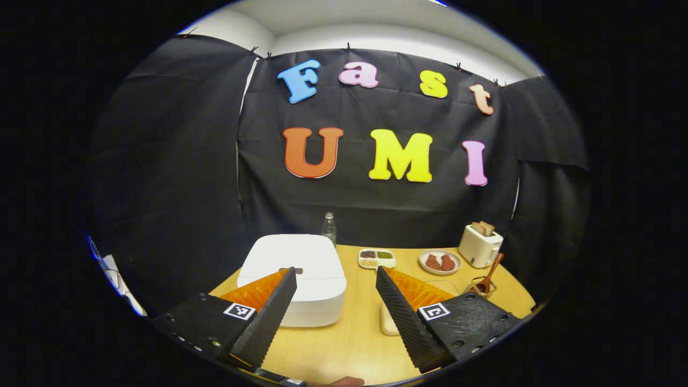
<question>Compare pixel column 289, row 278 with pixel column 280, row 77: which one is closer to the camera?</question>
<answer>Pixel column 289, row 278, it seems.</answer>
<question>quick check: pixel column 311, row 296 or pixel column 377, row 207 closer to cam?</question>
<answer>That would be pixel column 311, row 296.</answer>
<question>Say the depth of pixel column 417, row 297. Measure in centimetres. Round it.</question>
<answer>The depth is 9 cm.</answer>
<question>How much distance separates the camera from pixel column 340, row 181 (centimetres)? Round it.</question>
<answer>Its depth is about 84 cm.</answer>
